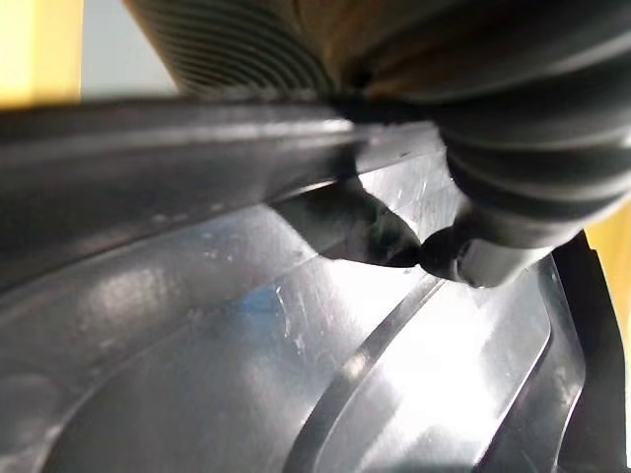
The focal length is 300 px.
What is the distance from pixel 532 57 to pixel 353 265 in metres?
0.07

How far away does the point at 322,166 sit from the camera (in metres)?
0.06

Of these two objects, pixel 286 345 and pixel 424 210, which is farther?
pixel 424 210

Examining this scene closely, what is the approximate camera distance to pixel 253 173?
0.189 ft

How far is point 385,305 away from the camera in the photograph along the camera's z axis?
99mm

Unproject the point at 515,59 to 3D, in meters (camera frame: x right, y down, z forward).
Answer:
(0.022, -0.022, 0.035)

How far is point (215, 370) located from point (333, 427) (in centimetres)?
3.9

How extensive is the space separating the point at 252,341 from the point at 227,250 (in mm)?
25

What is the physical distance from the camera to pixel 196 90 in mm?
85

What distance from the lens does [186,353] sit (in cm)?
7.0

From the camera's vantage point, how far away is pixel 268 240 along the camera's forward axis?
3.07 inches

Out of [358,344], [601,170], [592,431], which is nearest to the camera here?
[601,170]

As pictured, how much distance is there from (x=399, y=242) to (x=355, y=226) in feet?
0.06

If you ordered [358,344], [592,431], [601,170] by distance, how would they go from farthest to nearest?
[592,431] > [358,344] > [601,170]

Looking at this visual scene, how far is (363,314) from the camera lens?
0.308 feet

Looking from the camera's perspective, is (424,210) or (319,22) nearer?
(319,22)

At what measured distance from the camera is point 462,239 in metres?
0.07

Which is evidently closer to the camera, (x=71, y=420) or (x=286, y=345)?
(x=71, y=420)

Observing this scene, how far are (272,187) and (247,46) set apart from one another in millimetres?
35

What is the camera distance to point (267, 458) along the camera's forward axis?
3.02 inches

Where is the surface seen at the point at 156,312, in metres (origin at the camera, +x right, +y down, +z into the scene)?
(-0.037, 0.014, 0.066)

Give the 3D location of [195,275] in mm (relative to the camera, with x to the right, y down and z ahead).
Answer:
(-30, 6, 70)
